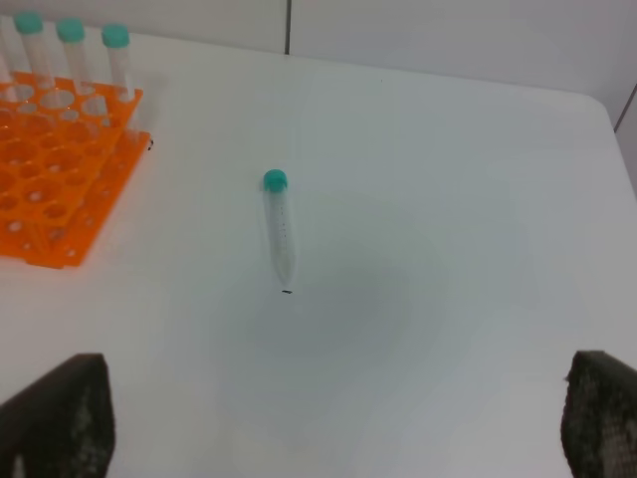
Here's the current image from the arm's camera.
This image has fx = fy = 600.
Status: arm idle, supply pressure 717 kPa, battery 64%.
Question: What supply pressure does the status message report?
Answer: The reported supply pressure is 717 kPa.

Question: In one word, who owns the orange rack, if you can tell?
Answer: Unknown

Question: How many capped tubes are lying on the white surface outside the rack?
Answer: There is one tube lying outside the rack.

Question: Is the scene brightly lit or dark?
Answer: The scene is brightly lit.

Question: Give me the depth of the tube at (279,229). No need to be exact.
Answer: About 52 cm

